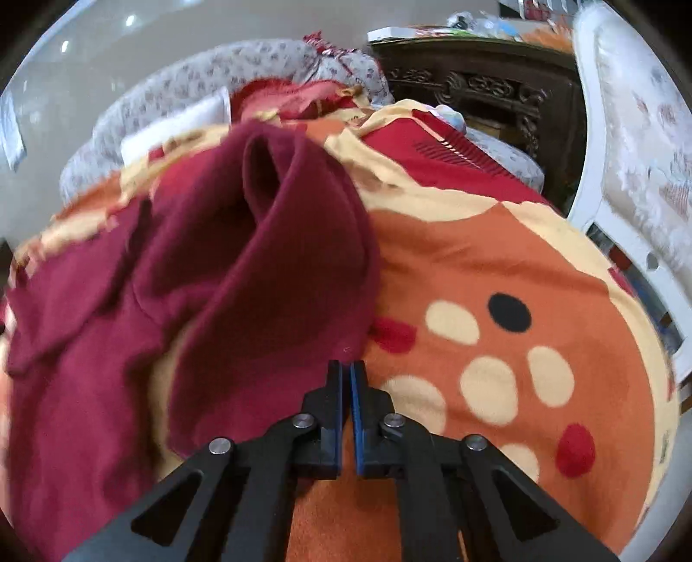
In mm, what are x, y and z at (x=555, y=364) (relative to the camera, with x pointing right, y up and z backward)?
(122, -37, -111)

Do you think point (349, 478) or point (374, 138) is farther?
point (374, 138)

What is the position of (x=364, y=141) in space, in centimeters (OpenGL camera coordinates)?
(3.7, 25.0, -37.0)

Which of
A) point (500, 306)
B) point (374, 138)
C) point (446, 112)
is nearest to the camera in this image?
point (500, 306)

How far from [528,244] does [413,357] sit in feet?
0.45

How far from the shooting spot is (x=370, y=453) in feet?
0.22

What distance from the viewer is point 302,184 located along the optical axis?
11.4 centimetres

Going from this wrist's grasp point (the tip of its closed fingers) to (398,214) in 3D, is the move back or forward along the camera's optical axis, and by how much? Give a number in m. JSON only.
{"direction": "forward", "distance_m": 0.071}

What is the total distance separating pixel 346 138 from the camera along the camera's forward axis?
0.36 meters

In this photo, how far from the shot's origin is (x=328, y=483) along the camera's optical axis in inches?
3.72

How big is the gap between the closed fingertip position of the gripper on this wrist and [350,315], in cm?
3.2

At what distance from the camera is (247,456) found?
6.4 centimetres

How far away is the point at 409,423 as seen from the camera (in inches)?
2.99

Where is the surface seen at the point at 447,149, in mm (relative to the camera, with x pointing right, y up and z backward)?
(168, 235, -347)

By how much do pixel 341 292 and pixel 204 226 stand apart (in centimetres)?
9.2

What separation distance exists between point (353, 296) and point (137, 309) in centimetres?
13.1

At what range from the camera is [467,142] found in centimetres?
33.5

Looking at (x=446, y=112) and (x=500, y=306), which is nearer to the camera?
(x=500, y=306)

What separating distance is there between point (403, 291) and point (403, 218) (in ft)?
0.21

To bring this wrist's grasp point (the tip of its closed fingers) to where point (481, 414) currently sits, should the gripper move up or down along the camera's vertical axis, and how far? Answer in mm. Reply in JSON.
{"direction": "down", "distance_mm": 19}

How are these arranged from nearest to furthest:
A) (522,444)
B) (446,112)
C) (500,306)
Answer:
(522,444)
(500,306)
(446,112)

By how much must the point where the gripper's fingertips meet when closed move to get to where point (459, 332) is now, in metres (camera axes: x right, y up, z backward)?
(0.066, 0.017, -0.012)

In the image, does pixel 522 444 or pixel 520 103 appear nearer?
pixel 522 444

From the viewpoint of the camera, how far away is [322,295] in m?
0.14

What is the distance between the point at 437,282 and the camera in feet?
0.56

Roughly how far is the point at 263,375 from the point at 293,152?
11.2cm

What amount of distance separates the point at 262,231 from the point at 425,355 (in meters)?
0.10
